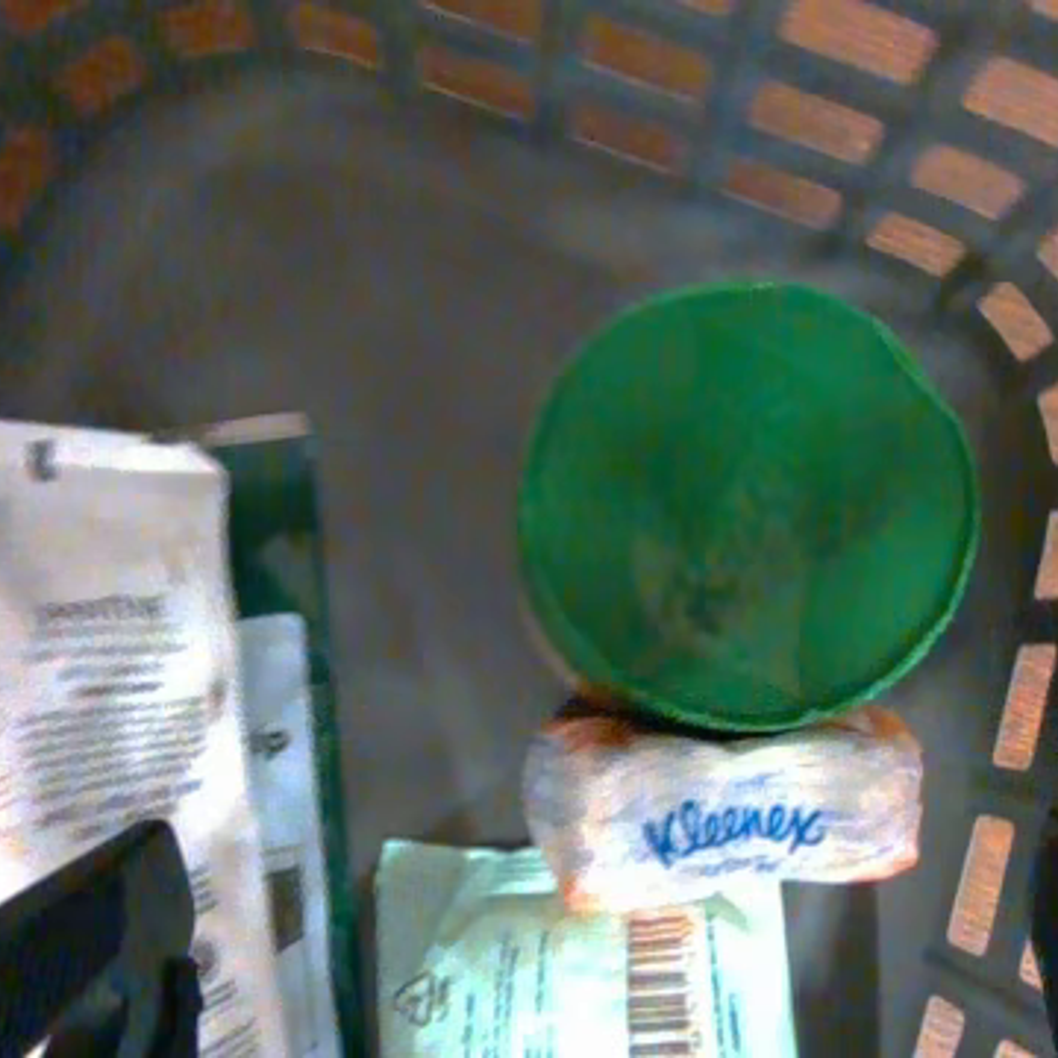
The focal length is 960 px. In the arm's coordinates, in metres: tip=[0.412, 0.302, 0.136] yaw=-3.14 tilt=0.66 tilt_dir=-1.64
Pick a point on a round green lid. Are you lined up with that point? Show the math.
Round green lid: at (745, 504)
Spot straight below the gripper: (588, 830)
Error right in the image ≈ 0.021 m
Error up in the image ≈ 0.045 m
Image right, in the arm's axes = (cos(yaw), sin(yaw)) = (cos(-3.14), sin(-3.14)) = (-1.000, -0.002)
Image up, in the arm's axes = (-sin(yaw), cos(yaw)) = (0.002, -1.000)
Move = error right × image right + error up × image up = 0.021 × (-1.000, -0.002) + 0.045 × (0.002, -1.000) = (-0.021, -0.045) m
Goal = tip + move = (0.412, 0.302) + (-0.021, -0.045) = (0.391, 0.257) m
Distance to move = √((-0.021)² + (-0.045)²) = 0.050 m
Lined up (within 0.02 m)? 0.050 ≥ 0.02, so no
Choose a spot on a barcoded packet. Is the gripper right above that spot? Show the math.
Barcoded packet: at (551, 965)
Spot straight below the gripper: (588, 830)
Error right in the image ≈ -0.004 m
Error up in the image ≈ -0.030 m
Image right, in the arm's axes = (cos(yaw), sin(yaw)) = (cos(-3.14), sin(-3.14)) = (-1.000, -0.002)
Image up, in the arm's axes = (-sin(yaw), cos(yaw)) = (0.002, -1.000)
Move = error right × image right + error up × image up = -0.004 × (-1.000, -0.002) + (-0.030) × (0.002, -1.000) = (0.004, 0.030) m
Goal = tip + move = (0.412, 0.302) + (0.004, 0.030) = (0.416, 0.332) m
Distance to move = √(0.004² + 0.030²) = 0.030 m
Lined up (within 0.02 m)? 0.030 ≥ 0.02, so no
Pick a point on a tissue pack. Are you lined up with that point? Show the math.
Tissue pack: at (721, 818)
Spot straight below the gripper: (588, 830)
Error right in the image ≈ 0.019 m
Error up in the image ≈ 0.002 m
Image right, in the arm's axes = (cos(yaw), sin(yaw)) = (cos(-3.14), sin(-3.14)) = (-1.000, -0.002)
Image up, in the arm's axes = (-sin(yaw), cos(yaw)) = (0.002, -1.000)
Move = error right × image right + error up × image up = 0.019 × (-1.000, -0.002) + 0.002 × (0.002, -1.000) = (-0.019, -0.002) m
Goal = tip + move = (0.412, 0.302) + (-0.019, -0.002) = (0.393, 0.300) m
Distance to move = √((-0.019)² + (-0.002)²) = 0.019 m
Lined up (within 0.02 m)? 0.019 < 0.02, so yes
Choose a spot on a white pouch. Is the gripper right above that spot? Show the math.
White pouch: at (57, 648)
Spot straight below the gripper: (588, 830)
Error right in the image ≈ -0.089 m
Error up in the image ≈ 0.026 m
Image right, in the arm's axes = (cos(yaw), sin(yaw)) = (cos(-3.14), sin(-3.14)) = (-1.000, -0.002)
Image up, in the arm's axes = (-sin(yaw), cos(yaw)) = (0.002, -1.000)
Move = error right × image right + error up × image up = -0.089 × (-1.000, -0.002) + 0.026 × (0.002, -1.000) = (0.089, -0.026) m
Goal = tip + move = (0.412, 0.302) + (0.089, -0.026) = (0.501, 0.276) m
Distance to move = √(0.089² + (-0.026)²) = 0.093 m
Lined up (within 0.02 m)? 0.093 ≥ 0.02, so no
